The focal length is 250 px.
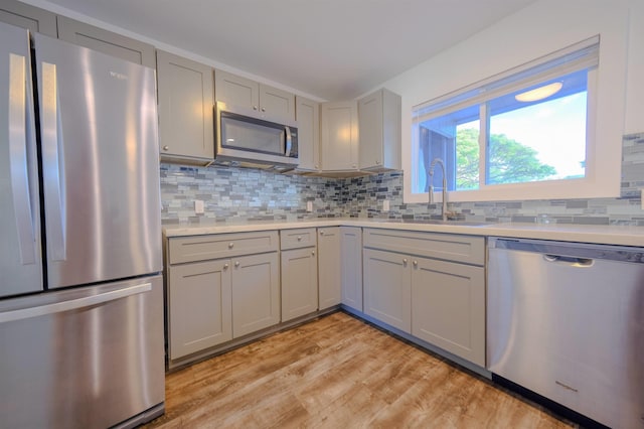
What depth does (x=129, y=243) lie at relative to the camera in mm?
1154

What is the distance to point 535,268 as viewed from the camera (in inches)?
49.2

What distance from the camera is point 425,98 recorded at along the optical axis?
239cm

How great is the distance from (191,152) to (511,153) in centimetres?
247

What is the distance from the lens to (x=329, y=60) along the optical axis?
232 centimetres

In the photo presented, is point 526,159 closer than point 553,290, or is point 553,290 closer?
point 553,290

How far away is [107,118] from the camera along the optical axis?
109 centimetres

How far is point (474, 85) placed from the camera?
206cm

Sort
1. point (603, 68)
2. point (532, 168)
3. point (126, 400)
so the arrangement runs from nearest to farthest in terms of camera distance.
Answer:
point (126, 400)
point (603, 68)
point (532, 168)

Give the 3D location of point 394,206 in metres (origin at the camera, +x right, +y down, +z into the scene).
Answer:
(0.79, -0.08, 2.69)

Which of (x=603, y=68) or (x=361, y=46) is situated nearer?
(x=603, y=68)

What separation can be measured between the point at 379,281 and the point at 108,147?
1.93 m

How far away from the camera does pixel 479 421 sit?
1.19 m

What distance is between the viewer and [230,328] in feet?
5.92

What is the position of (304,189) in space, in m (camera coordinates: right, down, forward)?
(-0.21, -0.29, 2.96)

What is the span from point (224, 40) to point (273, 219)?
1622 millimetres

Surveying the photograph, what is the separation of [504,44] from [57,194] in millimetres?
2814

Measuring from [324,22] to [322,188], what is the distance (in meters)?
1.70

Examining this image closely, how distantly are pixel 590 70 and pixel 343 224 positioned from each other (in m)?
1.96

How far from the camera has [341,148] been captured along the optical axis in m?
2.71

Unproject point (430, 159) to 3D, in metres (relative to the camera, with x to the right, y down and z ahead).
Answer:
(1.09, -0.55, 2.51)

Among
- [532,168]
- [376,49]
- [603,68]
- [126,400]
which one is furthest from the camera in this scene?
[376,49]

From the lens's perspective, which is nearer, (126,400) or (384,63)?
(126,400)
